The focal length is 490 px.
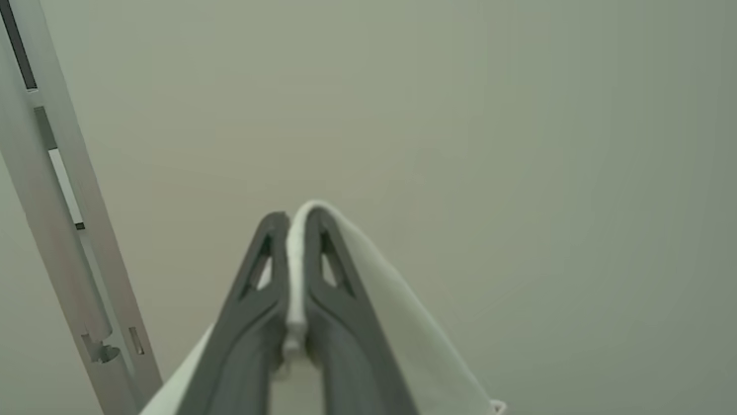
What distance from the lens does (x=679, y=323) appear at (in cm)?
54.9

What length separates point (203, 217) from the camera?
0.463m

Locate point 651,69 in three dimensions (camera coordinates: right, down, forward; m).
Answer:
(0.247, -0.122, 0.472)

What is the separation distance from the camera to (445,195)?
48.1 centimetres

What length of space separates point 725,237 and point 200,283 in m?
0.513

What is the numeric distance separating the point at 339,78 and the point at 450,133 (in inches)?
4.48

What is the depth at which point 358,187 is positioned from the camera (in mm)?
469

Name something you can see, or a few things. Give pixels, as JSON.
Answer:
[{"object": "garment", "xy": [417, 384]}]

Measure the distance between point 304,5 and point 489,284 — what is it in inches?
12.56

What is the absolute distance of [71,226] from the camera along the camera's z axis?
45.4 cm

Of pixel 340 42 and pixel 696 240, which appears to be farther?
pixel 696 240

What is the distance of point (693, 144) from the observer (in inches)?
19.54

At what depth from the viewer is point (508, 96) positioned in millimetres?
462

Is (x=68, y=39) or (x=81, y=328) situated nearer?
(x=68, y=39)

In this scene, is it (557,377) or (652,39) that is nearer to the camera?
(652,39)

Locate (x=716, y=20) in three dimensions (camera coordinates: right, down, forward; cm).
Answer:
(30.0, -16.3, 46.7)

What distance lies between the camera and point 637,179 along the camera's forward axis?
0.499m

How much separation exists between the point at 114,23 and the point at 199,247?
228mm
